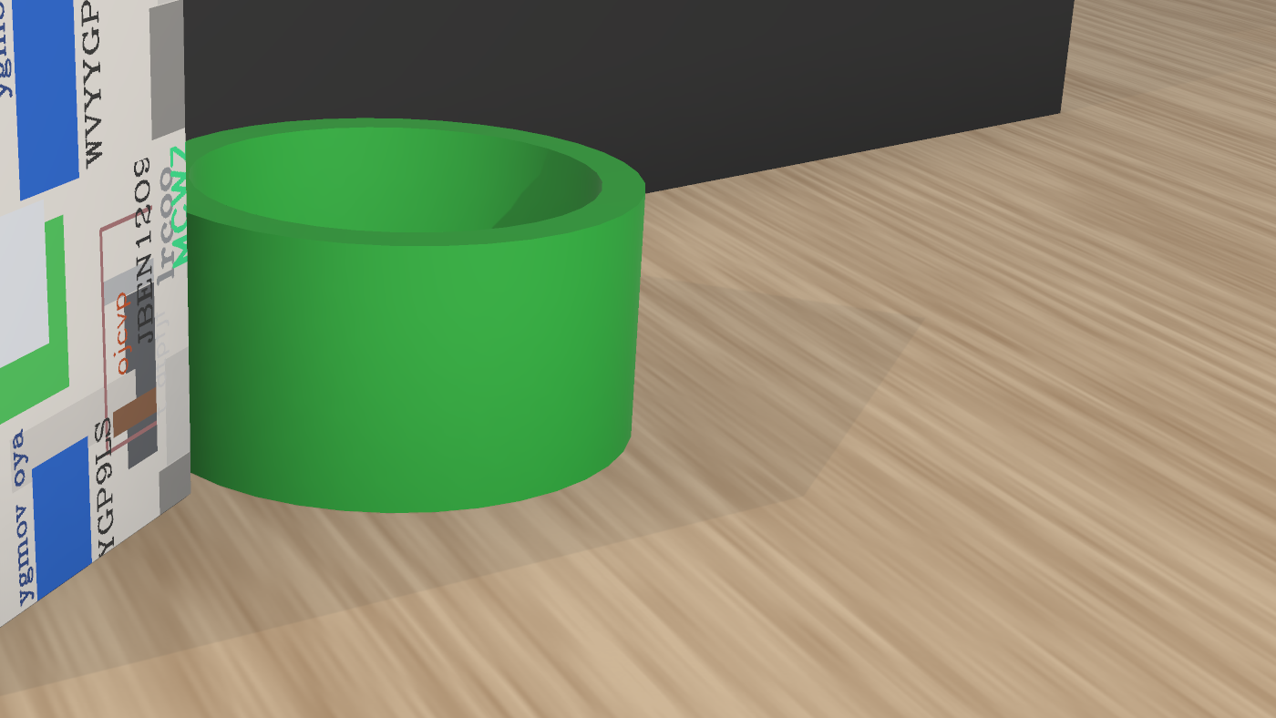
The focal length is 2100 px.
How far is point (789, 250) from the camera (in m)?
0.529
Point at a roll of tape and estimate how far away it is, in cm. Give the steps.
Position in the image: (408, 317)
Edge pixels: (188, 315), (637, 315)
Apparent size = 637 - 188 = 449 px
Actual size ~ 8.1 cm
Depth = focal length * actual size / apparent size = 2100 * 8.1 / 449 = 37.9 cm
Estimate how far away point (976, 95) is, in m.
0.667
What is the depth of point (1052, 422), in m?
0.423
